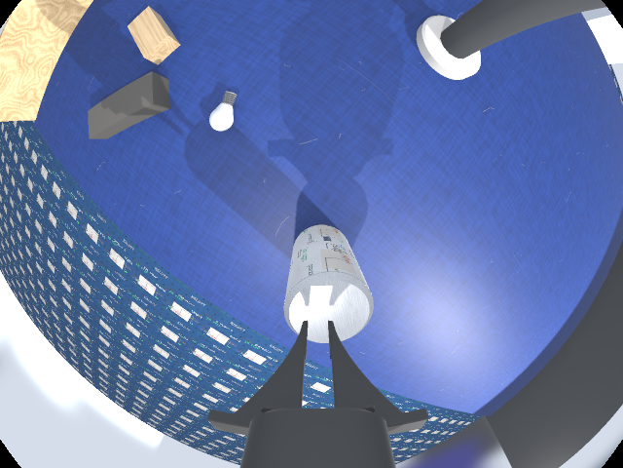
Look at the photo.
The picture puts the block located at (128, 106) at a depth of 18 cm.
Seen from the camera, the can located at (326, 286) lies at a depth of 15 cm.
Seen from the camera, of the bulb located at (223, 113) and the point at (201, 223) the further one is the point at (201, 223).
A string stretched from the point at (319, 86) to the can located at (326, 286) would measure 20 cm.
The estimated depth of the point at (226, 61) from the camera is 20 cm.
